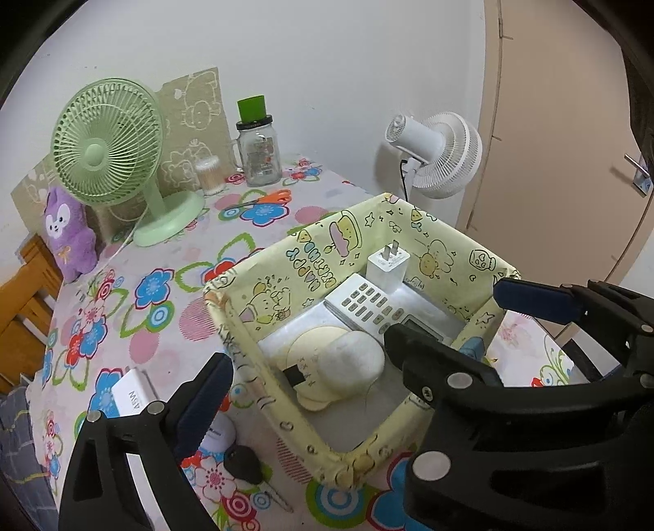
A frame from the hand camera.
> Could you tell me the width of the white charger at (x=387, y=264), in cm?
It's about 4.7 cm across.
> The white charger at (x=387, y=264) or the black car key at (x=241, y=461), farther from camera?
The white charger.
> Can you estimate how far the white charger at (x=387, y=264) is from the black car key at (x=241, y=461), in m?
approx 0.219 m
